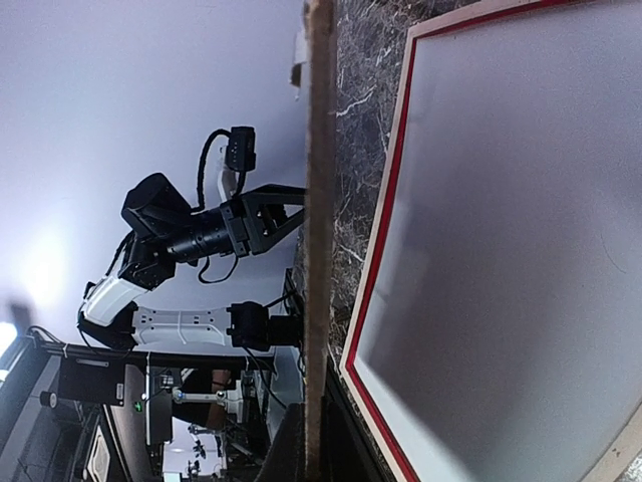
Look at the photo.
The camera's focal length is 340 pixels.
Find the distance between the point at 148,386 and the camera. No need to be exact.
100 centimetres
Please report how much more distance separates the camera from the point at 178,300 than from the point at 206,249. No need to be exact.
42 centimetres
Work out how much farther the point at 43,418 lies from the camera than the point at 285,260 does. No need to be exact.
216 centimetres
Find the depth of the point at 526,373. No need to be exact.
19 centimetres
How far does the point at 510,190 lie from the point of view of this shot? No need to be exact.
22 centimetres
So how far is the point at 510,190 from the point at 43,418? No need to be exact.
504 centimetres
